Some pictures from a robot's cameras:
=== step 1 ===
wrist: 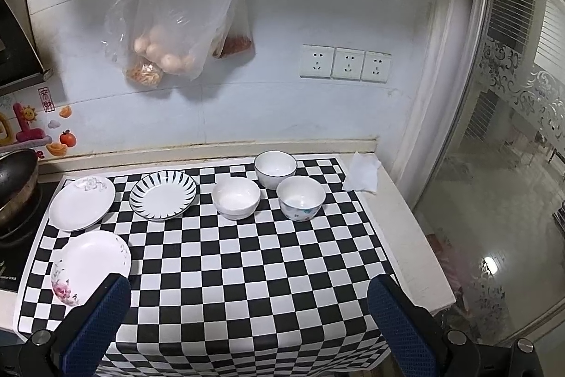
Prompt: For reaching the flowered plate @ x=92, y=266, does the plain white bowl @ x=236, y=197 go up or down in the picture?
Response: down

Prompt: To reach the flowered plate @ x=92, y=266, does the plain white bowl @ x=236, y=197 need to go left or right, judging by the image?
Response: left

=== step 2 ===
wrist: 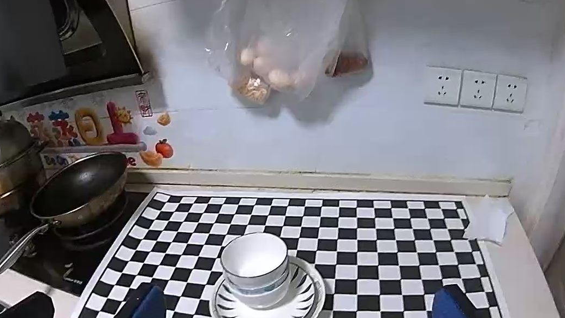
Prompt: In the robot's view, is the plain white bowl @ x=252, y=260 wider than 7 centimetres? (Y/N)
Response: Y

